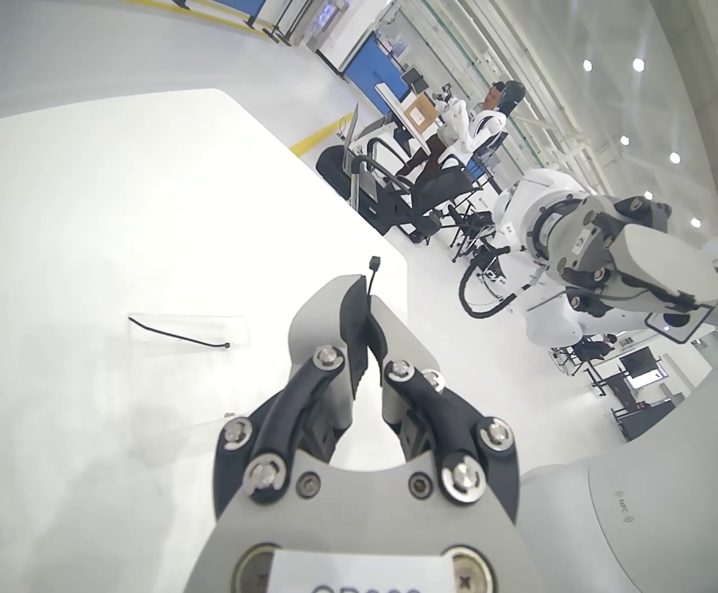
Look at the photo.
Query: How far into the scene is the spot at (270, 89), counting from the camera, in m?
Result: 2.422 metres
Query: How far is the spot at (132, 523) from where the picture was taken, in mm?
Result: 157 millimetres
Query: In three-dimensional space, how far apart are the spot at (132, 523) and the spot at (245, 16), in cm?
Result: 455.0 centimetres
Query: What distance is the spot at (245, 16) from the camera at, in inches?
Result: 113.5 inches
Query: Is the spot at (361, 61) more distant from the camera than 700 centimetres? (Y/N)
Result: N
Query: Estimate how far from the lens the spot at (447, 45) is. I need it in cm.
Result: 447.0 centimetres
